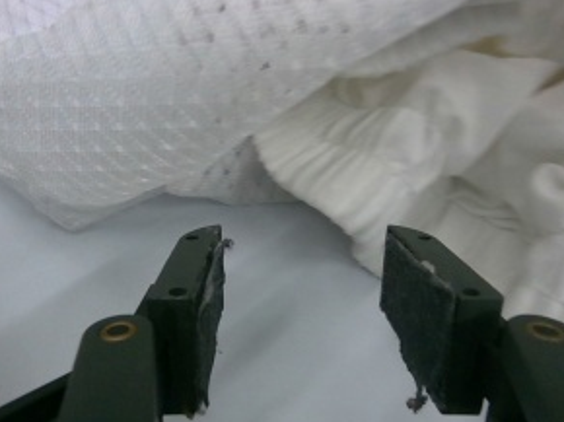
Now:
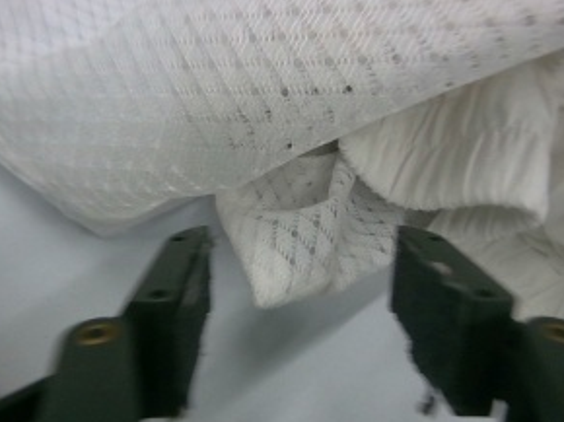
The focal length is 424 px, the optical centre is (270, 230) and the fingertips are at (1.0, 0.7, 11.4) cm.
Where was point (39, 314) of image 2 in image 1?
[6, 326]
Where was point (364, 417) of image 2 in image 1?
[354, 414]
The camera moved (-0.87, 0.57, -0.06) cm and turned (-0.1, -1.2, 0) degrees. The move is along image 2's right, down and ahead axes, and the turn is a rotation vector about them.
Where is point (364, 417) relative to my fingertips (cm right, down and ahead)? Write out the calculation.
Match in image 1: (354, 414)
Lens distortion: small
Without the rotation = (354, 414) rotated by (0.1, 1.2, 0) degrees = (363, 414)
Disparity in y = 414 - 417 = -3 px, too small to triangulate
Depth by eye ≈ 12.9 cm
Right of the camera = (x - centre x) · depth / focal length = (364 - 270) · 12.9 / 424 = 2.9 cm
Down from the camera = (y - centre y) · depth / focal length = (417 - 230) · 12.9 / 424 = 5.7 cm
From the fingertips = (right, down, depth) - fingertips = (2.9, 5.7, 12.9) - (1.0, 0.7, 11.4) = (1.9, 5.0, 1.5) cm
If I closed now, would that point be between the fingertips? no
